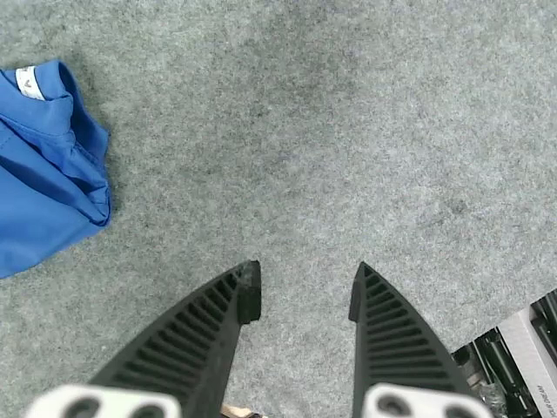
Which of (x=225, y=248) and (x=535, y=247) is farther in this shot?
(x=535, y=247)

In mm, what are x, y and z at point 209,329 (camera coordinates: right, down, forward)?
(-20, 31, 100)

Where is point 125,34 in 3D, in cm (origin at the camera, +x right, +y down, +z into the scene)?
(-11.0, -12.0, 27.0)

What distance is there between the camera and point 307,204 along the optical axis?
29.4 cm

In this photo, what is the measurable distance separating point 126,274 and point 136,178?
67mm

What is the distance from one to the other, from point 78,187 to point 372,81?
221 mm

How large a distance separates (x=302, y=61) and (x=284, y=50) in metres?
0.016

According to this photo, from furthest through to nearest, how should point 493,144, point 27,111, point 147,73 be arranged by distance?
1. point 493,144
2. point 147,73
3. point 27,111

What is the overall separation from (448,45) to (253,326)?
0.267m

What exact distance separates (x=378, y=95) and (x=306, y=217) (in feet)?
0.359

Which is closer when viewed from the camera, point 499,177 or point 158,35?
point 158,35

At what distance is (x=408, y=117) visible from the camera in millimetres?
309

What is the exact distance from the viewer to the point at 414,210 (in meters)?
0.310

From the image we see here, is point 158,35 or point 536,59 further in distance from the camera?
point 536,59

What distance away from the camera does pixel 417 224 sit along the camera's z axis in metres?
0.310

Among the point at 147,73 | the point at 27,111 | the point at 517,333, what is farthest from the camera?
the point at 517,333

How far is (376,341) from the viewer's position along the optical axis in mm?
95

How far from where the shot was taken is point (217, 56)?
281 millimetres

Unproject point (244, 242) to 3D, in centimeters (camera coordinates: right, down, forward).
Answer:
(-3.1, 2.4, 28.6)

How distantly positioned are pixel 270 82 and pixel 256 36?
3.4cm

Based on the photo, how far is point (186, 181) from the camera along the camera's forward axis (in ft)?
0.913

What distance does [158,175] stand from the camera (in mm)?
275

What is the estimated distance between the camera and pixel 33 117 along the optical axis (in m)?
0.229
